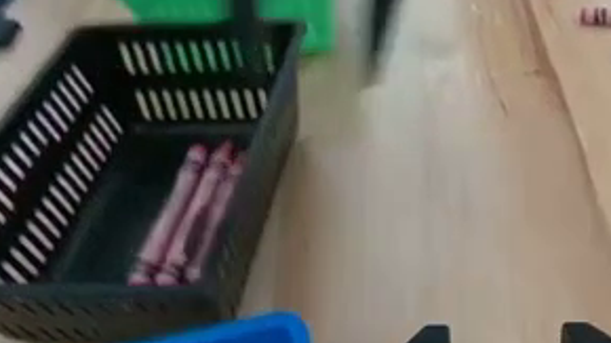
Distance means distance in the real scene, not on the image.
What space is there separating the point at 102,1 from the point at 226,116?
18.6cm

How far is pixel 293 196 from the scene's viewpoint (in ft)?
1.032

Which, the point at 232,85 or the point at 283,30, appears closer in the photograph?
the point at 283,30

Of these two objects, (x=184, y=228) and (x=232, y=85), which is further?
(x=232, y=85)

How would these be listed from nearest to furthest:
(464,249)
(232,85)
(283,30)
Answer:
(464,249)
(283,30)
(232,85)

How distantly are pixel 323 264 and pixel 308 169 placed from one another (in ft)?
0.196

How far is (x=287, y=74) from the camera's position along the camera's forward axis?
0.967 feet

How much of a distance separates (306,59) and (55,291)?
20.7cm

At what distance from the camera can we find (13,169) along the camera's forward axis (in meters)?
0.299

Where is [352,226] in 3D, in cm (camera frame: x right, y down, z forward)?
(2.1, 2.3, 29.4)

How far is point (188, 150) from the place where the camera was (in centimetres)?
35.1

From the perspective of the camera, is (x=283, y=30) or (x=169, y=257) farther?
(x=283, y=30)

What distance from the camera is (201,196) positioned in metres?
0.314

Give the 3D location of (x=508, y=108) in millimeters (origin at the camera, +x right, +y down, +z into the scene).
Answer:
(100, -32, 331)

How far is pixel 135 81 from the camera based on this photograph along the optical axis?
35.5cm

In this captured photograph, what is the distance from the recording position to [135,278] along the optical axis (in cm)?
28.8

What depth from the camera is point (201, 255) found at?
29.1 centimetres

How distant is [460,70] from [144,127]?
0.163 m

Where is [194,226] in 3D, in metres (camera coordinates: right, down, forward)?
(-0.045, 0.024, 0.302)

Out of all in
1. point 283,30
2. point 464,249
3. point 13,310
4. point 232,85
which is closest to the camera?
point 13,310

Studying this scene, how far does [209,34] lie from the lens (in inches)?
13.10

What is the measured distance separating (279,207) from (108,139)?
0.314 ft

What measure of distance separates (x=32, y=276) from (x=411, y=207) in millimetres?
154
